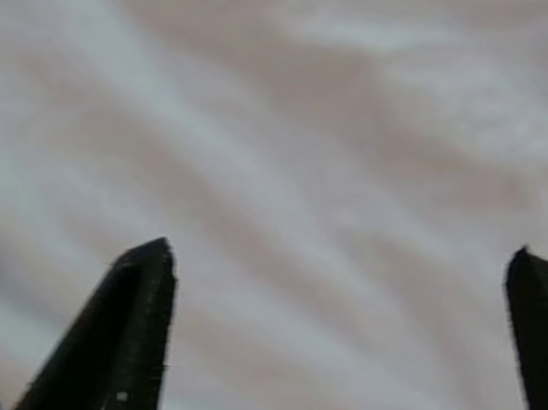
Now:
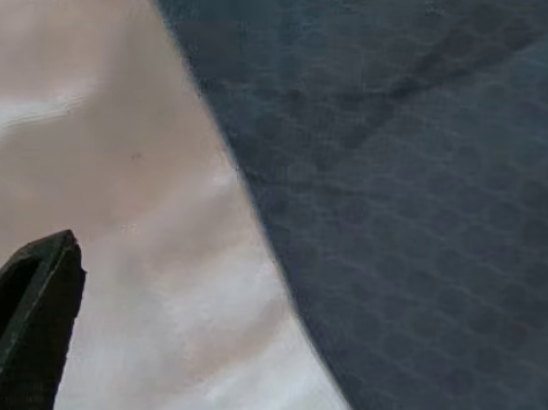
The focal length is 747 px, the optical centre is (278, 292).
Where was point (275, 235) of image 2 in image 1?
out of view
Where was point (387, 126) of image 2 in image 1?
out of view
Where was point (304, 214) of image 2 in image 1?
out of view
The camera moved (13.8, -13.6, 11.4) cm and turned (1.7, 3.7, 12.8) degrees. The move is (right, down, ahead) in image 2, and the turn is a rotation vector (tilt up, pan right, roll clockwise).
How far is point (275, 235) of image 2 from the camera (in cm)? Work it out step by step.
Same point in image 1: out of view, so can't triangulate
Depth by eye ~ 17.1 cm
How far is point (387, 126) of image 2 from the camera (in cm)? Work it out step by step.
Same point in image 1: out of view, so can't triangulate
Depth by eye ~ 17.1 cm
